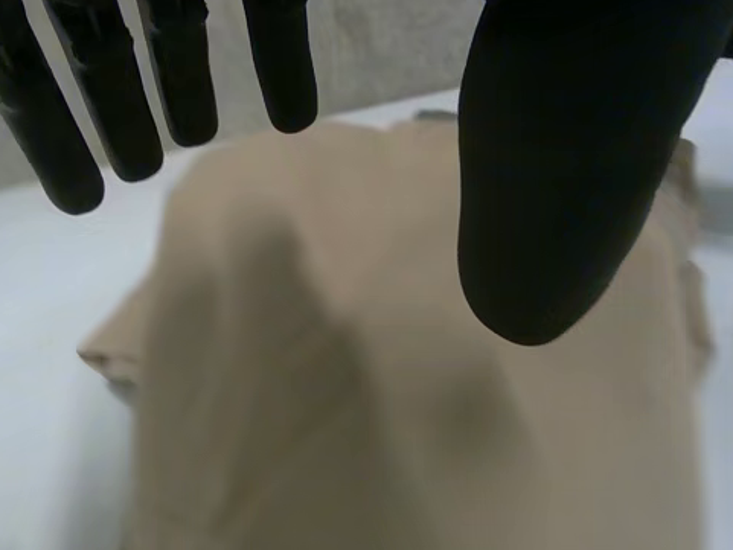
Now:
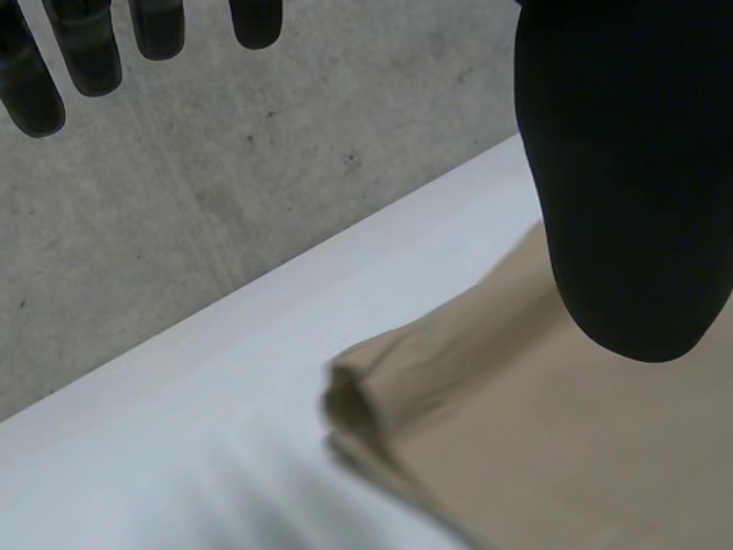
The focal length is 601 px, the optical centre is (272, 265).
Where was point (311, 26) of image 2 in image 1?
out of view
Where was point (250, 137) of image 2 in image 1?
out of view
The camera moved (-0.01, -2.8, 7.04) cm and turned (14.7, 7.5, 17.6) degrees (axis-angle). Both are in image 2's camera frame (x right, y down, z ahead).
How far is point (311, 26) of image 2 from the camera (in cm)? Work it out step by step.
Same point in image 1: out of view, so can't triangulate
Depth by eye ≈ 72.0 cm
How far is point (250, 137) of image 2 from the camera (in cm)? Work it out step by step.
Same point in image 1: out of view, so can't triangulate
Depth by eye ≈ 70.4 cm
